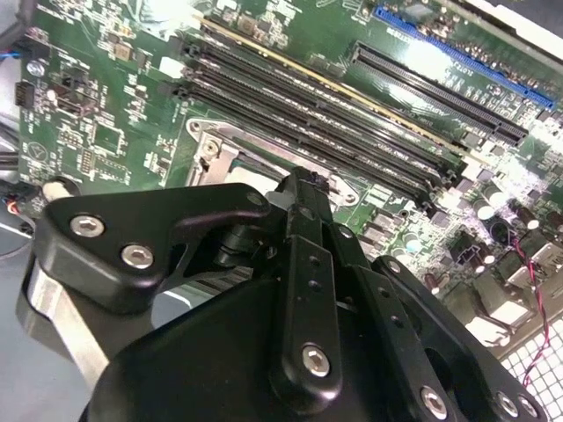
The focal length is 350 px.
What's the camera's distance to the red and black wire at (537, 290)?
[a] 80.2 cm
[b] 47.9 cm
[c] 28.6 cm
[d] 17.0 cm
[d]

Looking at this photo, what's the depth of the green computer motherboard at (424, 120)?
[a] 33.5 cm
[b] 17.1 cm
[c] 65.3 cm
[b]

